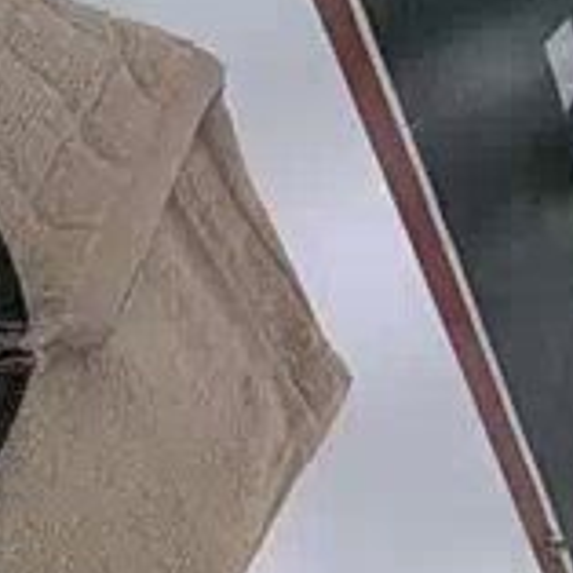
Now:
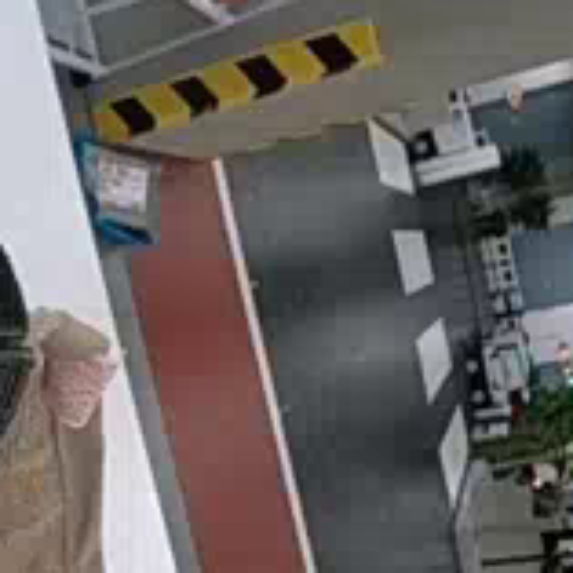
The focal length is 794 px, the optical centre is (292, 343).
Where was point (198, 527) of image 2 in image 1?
hidden
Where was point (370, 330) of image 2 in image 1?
[491, 45]
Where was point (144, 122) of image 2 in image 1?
out of view
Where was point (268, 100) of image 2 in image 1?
out of view
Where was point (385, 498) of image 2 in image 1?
[529, 216]
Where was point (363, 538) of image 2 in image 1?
[511, 257]
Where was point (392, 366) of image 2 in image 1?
[521, 78]
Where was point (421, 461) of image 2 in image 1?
[565, 183]
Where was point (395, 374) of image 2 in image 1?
[526, 86]
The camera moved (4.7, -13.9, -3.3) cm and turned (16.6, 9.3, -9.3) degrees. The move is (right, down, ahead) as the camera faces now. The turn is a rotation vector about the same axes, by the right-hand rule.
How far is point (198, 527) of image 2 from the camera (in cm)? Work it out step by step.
Same point in image 1: hidden, so can't triangulate
Estimated depth ≈ 234.7 cm
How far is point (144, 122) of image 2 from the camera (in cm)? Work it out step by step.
Same point in image 1: out of view, so can't triangulate
Estimated depth ≈ 215.0 cm
